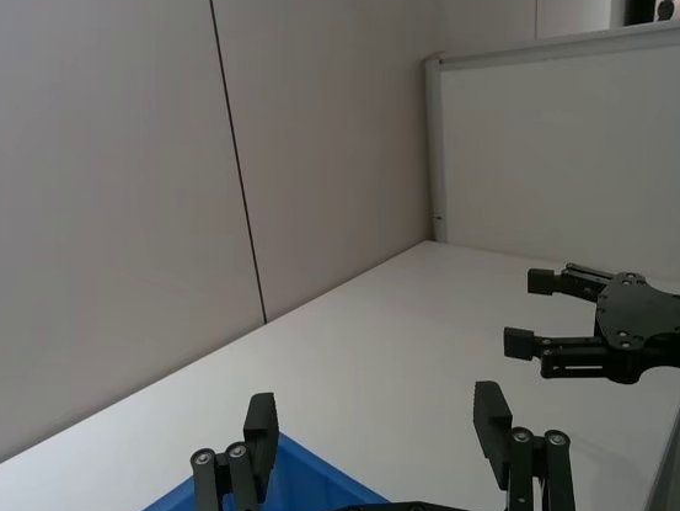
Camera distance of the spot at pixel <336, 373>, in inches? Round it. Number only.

23

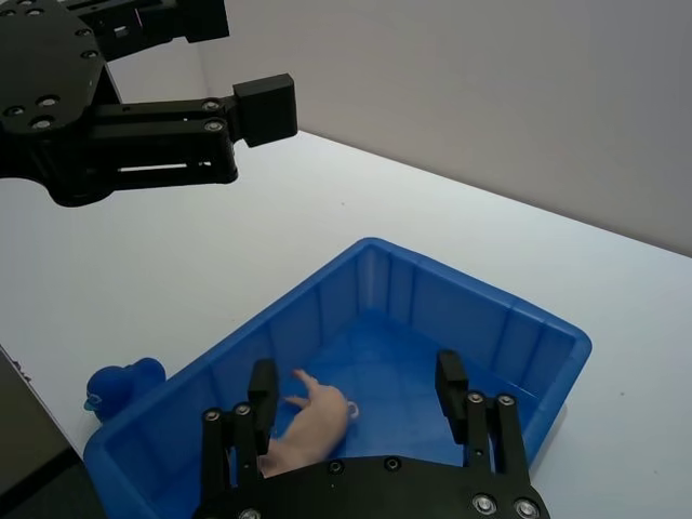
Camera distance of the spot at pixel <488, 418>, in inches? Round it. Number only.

6

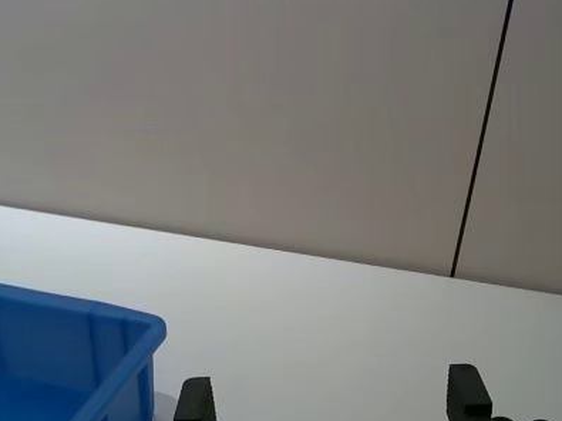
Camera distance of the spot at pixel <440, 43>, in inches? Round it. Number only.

20

